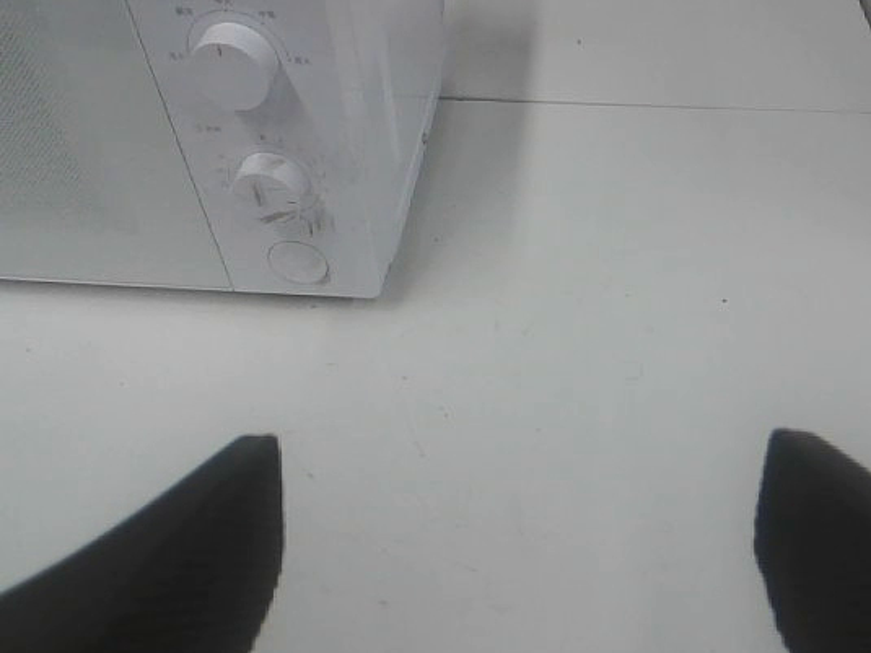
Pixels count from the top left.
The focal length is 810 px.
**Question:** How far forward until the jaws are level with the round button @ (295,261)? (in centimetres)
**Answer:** 36

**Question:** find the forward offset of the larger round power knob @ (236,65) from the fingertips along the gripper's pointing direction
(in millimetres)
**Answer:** 283

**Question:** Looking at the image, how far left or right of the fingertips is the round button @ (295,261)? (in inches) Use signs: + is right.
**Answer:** -5

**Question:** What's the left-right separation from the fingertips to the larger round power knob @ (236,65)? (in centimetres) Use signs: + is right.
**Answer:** -12

